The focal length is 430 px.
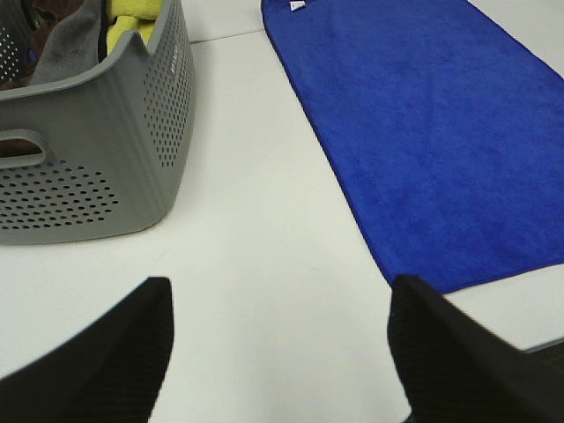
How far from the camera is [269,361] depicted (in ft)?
1.190

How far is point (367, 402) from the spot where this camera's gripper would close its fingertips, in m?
0.262

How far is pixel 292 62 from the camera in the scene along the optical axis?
2.104 ft

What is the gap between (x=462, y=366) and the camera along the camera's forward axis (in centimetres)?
8.0

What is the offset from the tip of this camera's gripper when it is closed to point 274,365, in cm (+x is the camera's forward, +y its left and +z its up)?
(24.0, 0.5, -11.1)

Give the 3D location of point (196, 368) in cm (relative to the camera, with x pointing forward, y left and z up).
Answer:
(36.3, 6.9, -14.6)

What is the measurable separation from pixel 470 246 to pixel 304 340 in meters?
0.184

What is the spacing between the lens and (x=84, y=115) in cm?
32.8

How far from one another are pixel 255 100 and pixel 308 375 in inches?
14.41

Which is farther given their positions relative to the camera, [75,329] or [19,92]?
[75,329]

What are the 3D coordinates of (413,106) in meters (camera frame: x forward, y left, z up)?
(0.558, -0.171, 0.110)

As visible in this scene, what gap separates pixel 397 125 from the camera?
1.763 ft

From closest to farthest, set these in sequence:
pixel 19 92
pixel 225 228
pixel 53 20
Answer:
1. pixel 19 92
2. pixel 225 228
3. pixel 53 20

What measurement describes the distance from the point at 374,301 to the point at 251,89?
0.348 meters

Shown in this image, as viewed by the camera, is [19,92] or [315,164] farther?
[315,164]

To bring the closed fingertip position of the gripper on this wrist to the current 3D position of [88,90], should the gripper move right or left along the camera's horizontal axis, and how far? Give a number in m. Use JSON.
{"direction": "left", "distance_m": 0.137}

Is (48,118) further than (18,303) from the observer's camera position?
No

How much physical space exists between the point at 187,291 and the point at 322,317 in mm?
128

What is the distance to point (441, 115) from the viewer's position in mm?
543

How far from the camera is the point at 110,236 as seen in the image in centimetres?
45.6

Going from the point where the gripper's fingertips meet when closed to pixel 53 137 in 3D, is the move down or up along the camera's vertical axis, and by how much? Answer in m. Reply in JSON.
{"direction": "up", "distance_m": 0.074}

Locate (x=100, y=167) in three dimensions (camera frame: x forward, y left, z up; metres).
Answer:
(0.371, 0.153, 0.021)

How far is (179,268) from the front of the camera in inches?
16.80

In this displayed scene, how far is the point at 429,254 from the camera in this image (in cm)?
41.7

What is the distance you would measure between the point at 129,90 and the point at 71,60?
179mm

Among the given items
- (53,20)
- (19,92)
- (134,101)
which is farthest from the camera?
(53,20)

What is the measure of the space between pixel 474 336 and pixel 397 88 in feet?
1.767
